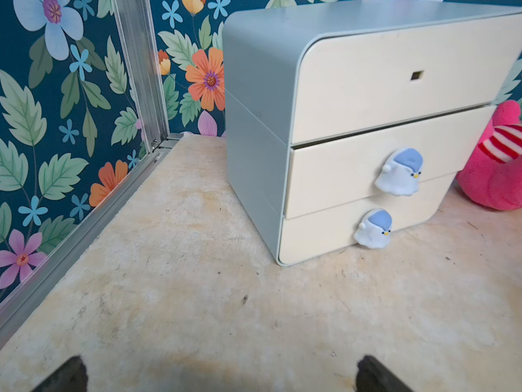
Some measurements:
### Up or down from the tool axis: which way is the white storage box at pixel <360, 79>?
up

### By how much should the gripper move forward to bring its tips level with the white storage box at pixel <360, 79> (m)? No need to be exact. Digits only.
0.11

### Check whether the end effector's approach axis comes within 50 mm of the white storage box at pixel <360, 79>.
no

